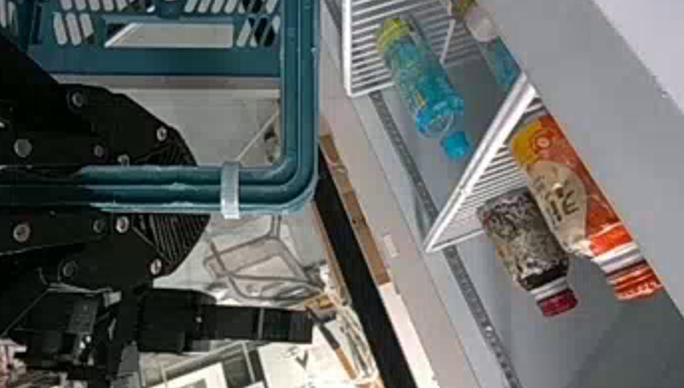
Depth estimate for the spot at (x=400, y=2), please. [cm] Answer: ~58.5 cm
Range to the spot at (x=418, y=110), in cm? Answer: ~54.8 cm
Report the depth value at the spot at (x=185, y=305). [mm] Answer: ~371 mm
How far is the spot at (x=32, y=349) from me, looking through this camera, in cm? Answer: ~38.4 cm
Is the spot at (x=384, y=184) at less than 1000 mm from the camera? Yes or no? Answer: yes
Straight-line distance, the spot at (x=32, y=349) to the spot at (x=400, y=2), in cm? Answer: ~57.4 cm
